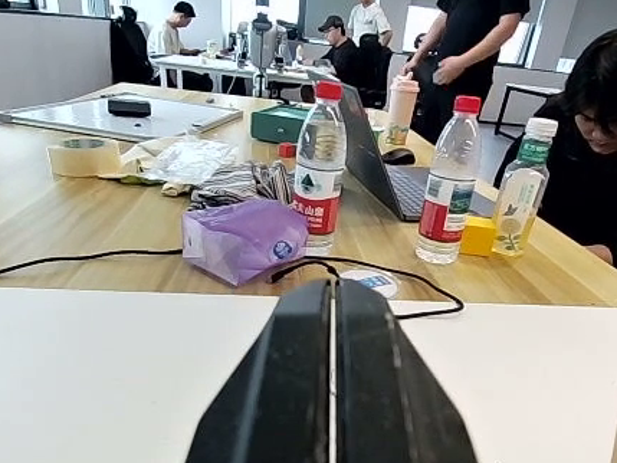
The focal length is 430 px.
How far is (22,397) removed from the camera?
0.316m

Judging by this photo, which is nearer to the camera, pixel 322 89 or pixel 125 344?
pixel 125 344

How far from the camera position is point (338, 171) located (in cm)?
55.8

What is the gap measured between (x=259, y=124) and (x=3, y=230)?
2.398 feet

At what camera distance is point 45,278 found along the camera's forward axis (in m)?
0.488

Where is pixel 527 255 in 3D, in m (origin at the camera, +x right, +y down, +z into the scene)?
(0.346, 0.038, 0.677)

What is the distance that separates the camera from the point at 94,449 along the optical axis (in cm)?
28.3

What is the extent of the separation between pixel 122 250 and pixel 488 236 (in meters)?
0.511

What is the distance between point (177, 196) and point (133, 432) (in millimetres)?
519

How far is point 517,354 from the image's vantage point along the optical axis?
0.413 metres

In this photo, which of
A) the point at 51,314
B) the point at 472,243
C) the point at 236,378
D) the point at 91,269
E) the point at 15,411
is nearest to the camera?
the point at 236,378

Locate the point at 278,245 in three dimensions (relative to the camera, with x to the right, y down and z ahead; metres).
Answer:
(-0.036, 0.017, 0.524)

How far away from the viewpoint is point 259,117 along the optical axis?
3.923ft

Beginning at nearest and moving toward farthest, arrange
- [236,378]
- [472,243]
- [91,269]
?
[236,378] → [91,269] → [472,243]

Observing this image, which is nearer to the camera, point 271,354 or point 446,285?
point 271,354

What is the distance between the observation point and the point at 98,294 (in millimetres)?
442

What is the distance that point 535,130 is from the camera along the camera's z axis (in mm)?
612

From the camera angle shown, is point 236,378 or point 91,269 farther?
point 91,269

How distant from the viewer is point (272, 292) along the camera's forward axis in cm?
50.2

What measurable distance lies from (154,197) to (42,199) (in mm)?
161

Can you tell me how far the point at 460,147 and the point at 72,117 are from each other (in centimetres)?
103.9

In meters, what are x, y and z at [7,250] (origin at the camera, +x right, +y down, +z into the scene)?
(-0.358, 0.024, 0.536)

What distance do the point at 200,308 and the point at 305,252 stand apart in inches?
7.37
